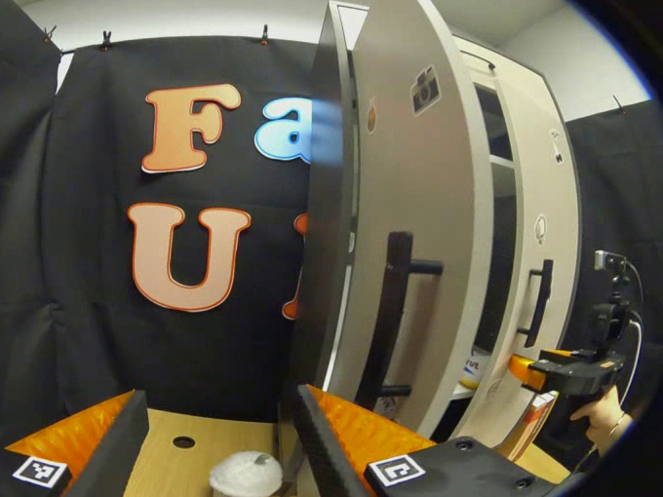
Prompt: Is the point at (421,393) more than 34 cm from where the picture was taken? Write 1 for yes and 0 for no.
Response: 0

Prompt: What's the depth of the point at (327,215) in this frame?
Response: It's about 51.5 cm away.

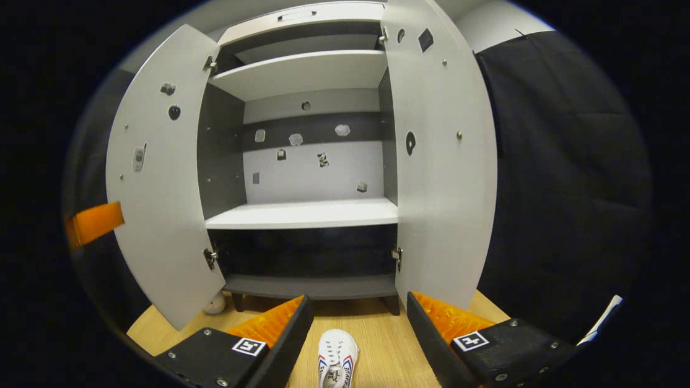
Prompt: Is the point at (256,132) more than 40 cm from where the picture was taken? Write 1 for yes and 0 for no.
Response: 1

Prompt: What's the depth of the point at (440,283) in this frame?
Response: It's about 21.4 cm away.

